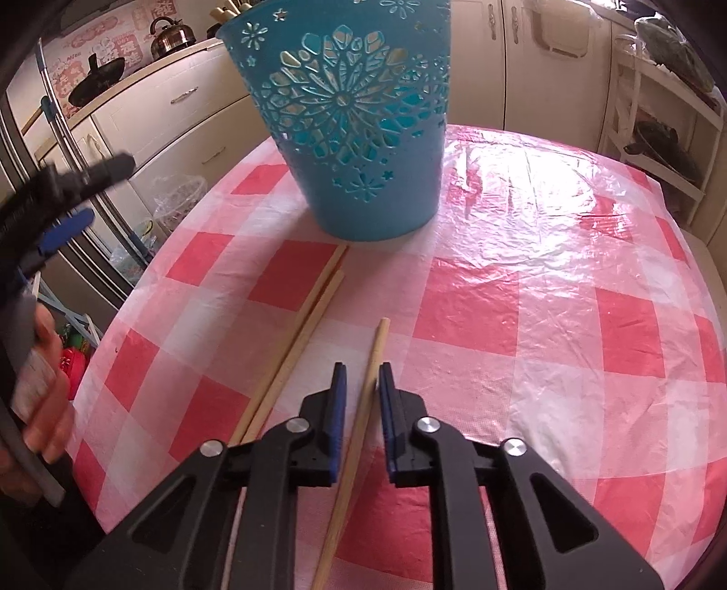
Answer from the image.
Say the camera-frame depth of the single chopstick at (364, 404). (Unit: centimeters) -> About 12.4 cm
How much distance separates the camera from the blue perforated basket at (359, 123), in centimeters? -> About 11.1 cm
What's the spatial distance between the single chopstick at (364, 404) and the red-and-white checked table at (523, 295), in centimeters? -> About 10.5 cm
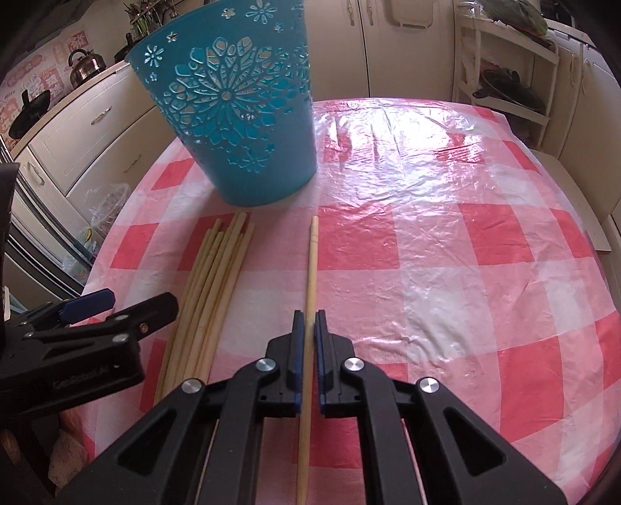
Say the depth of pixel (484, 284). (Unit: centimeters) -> About 11.9 cm
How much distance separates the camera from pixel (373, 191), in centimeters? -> About 17.9 cm
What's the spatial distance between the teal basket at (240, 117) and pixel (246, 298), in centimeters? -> About 11.3 cm
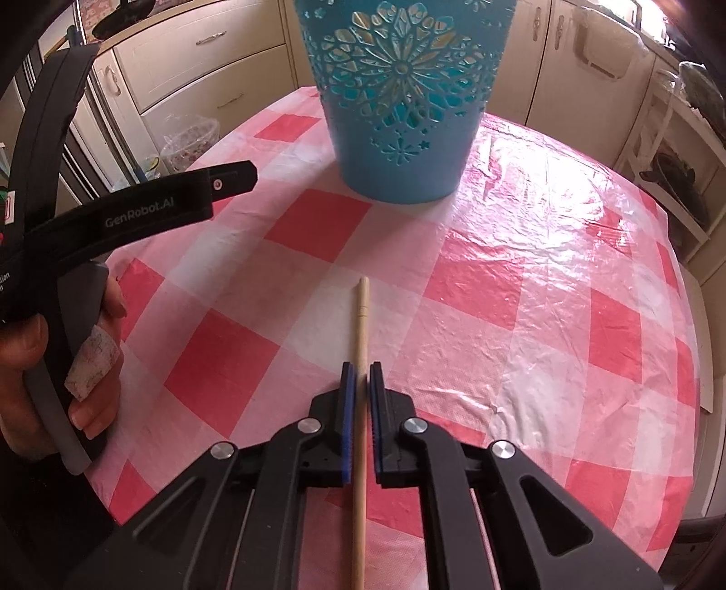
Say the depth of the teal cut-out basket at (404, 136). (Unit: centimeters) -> About 13.4 cm
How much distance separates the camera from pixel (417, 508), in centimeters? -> About 9.6 cm
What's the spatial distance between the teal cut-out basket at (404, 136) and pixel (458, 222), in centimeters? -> About 6.9 cm
